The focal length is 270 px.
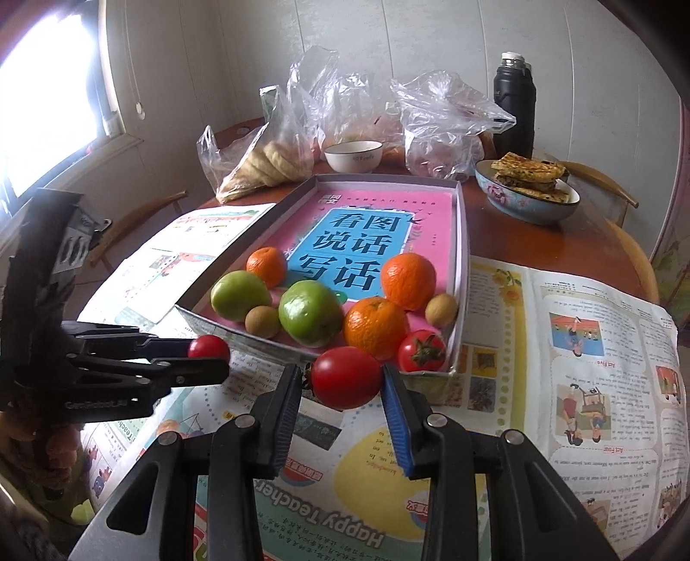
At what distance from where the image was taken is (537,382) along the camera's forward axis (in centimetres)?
14.7

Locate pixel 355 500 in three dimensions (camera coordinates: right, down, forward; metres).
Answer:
(0.007, 0.111, 0.117)

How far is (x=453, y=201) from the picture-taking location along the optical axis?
324 millimetres

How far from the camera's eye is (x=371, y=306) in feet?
0.53

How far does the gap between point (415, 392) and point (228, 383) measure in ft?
0.49

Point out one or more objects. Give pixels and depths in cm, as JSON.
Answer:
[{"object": "black thermos", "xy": [513, 103], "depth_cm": 35.0}]

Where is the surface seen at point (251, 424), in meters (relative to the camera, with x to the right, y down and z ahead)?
(-0.029, 0.039, 0.075)

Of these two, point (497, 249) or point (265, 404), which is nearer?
point (265, 404)

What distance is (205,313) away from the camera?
23.0cm

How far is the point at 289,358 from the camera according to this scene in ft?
0.55

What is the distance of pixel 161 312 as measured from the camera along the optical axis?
0.26m

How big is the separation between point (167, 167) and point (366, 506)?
4.318ft

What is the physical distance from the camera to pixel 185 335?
0.23 m

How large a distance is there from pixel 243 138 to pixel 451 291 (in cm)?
44.6

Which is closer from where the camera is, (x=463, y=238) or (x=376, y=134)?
(x=463, y=238)

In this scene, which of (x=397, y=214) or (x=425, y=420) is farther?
(x=397, y=214)

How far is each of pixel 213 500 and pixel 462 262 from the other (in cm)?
21.3

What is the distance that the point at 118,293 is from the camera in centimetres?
31.4
